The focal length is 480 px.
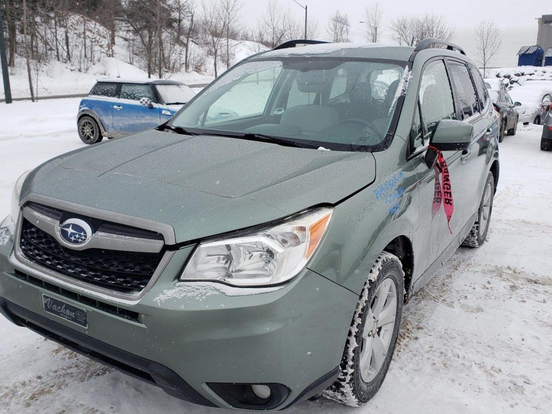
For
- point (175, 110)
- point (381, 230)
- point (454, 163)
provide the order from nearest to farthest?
1. point (381, 230)
2. point (454, 163)
3. point (175, 110)

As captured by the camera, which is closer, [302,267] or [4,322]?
[302,267]

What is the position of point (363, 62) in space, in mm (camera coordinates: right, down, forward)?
(576, -951, 3168)

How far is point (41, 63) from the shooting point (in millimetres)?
37285

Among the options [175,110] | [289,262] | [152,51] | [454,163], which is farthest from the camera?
[152,51]

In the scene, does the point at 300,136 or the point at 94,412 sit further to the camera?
the point at 300,136

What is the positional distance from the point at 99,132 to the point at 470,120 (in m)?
9.86

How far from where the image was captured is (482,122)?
4191mm

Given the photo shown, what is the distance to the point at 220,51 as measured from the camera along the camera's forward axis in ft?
163

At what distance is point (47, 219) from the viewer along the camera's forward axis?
2.09m

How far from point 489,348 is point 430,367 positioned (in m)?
0.49

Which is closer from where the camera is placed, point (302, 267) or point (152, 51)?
point (302, 267)

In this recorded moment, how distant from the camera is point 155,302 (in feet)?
5.82

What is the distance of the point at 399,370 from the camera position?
9.00ft

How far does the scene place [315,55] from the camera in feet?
11.2

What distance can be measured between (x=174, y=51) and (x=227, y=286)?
1891 inches

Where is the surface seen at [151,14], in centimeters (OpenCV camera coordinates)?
(-908, -1403, 3510)

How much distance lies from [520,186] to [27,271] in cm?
767

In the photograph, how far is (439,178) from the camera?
2958mm

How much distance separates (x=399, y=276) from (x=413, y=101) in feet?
3.39

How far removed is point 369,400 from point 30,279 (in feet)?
5.67

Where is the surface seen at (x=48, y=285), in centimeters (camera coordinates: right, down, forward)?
(-98, 34, 207)

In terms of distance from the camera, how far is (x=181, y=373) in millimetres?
1807
